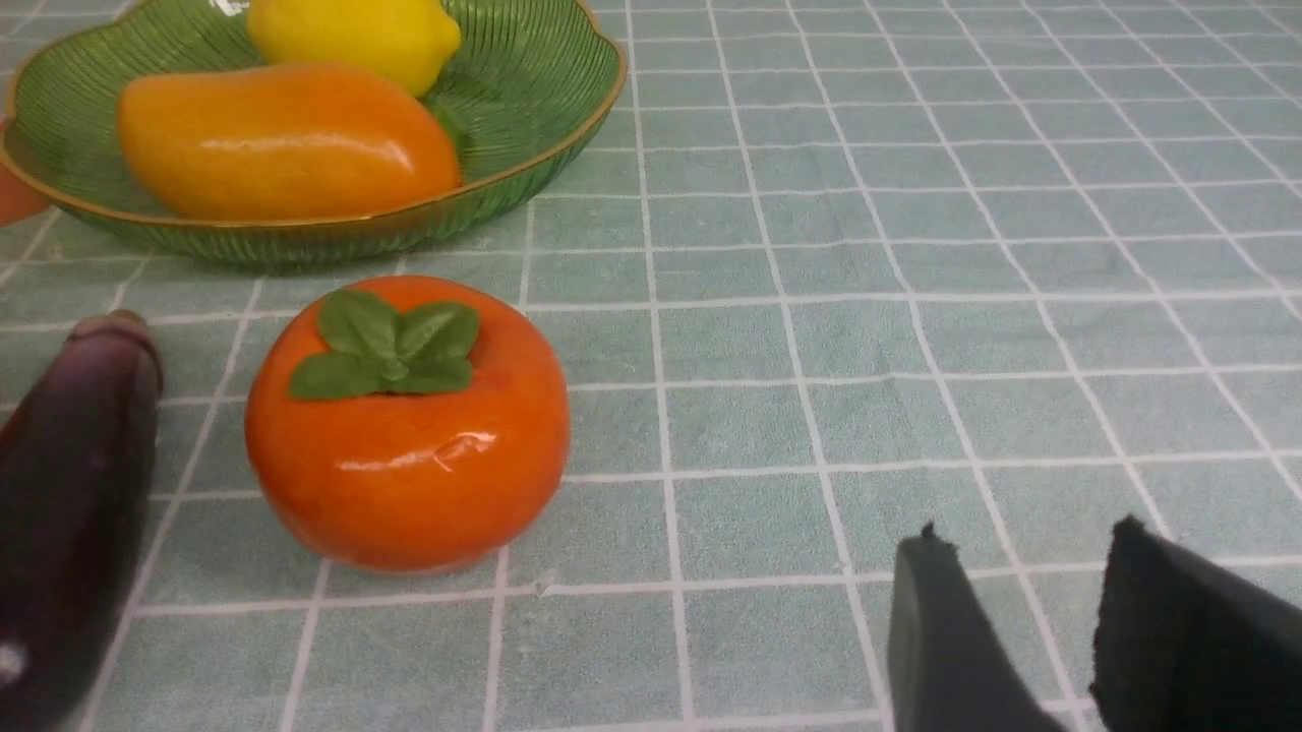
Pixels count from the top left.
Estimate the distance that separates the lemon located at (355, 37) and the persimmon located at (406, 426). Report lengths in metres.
Around 0.261 m.

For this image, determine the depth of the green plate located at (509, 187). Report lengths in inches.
Around 13.4 in.

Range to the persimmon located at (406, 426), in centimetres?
Around 21.9 cm.

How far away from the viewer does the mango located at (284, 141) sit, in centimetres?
Around 32.4 cm.

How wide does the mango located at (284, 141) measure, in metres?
Around 0.058 m.

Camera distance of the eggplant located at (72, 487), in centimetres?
Around 23.5 cm.

